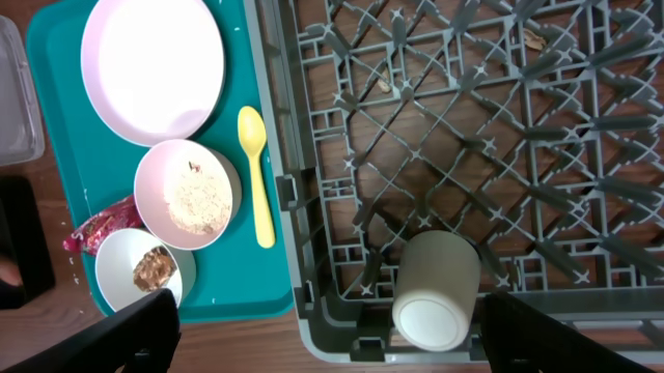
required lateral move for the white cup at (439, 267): right
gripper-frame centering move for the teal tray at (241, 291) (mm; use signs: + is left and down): (109, 220)
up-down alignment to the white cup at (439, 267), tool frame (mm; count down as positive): 101
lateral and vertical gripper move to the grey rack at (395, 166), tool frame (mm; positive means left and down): (-66, 54)
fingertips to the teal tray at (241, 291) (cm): 34.9
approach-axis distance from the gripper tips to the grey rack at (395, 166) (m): 0.248
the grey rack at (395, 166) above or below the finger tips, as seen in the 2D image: above
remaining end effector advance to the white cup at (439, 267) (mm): 146
